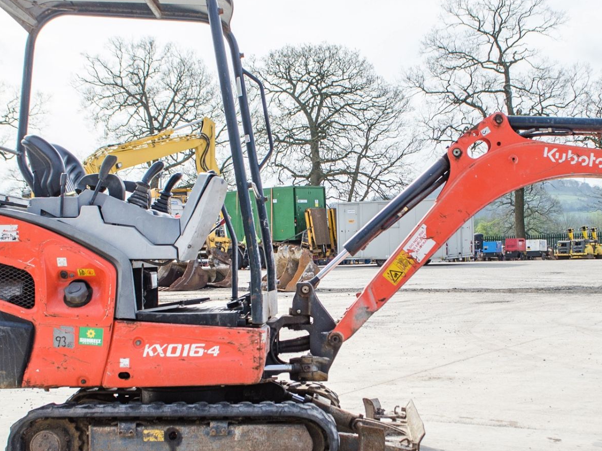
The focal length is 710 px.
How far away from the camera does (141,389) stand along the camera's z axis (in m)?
4.51

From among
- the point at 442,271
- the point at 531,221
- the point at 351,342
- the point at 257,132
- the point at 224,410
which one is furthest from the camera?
the point at 531,221

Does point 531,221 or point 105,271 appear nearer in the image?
point 105,271

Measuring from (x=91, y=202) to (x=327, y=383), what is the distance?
357 centimetres

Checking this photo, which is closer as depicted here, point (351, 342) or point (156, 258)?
point (156, 258)

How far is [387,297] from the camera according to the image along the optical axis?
469 cm

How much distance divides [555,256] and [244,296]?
38.3m

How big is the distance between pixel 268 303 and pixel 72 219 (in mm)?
1303

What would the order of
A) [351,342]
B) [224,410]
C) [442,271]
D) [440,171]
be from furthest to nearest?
[442,271] > [351,342] > [440,171] > [224,410]

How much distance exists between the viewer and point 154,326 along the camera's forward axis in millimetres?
4171

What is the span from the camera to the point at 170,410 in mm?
4136

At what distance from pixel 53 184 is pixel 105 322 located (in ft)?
3.12

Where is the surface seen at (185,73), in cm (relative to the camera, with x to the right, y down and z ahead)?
(-350, -463, 2190)

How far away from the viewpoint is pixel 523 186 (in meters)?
4.58

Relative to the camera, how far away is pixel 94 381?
4.18m

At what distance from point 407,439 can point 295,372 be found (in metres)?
0.83

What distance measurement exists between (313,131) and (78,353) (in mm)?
36468

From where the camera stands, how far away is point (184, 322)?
423 centimetres

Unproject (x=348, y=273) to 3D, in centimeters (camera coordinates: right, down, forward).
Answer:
(178, 179, 2629)

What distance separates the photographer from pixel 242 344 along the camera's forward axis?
163 inches

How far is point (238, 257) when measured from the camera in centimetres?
574

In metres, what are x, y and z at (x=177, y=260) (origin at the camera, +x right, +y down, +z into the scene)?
(-0.75, 0.21, 4.40)

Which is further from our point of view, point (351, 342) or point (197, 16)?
point (351, 342)
